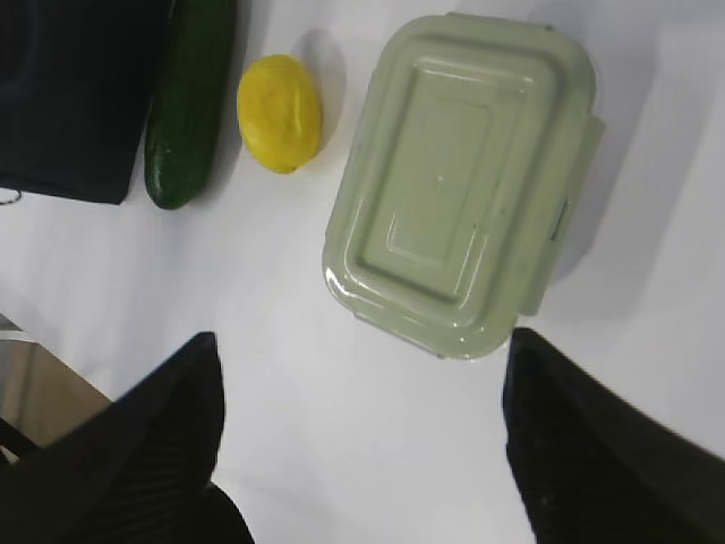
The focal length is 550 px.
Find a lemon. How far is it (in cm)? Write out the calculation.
Location: (278, 99)
Edges: (279, 54), (279, 171)
Span in pixels = 171 - 54 = 117 px
True span: about 6.8 cm
Depth = focal length * true span / span in pixels = 550 * 6.8 / 117 = 32.0 cm
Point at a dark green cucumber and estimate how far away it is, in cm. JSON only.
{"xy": [185, 118], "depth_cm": 36.4}
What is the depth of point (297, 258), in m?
0.356
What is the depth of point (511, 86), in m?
0.232
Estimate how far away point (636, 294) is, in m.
0.257
